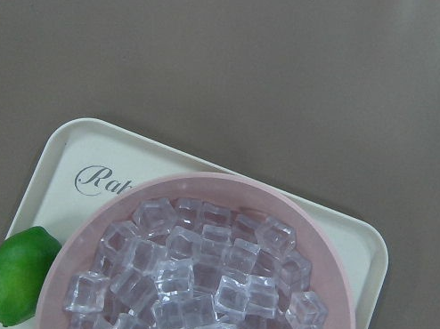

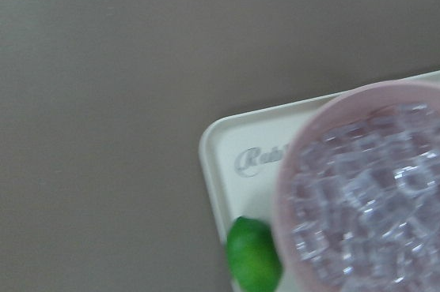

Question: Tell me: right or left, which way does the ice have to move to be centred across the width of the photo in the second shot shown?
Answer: left

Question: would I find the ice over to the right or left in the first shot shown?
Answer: left

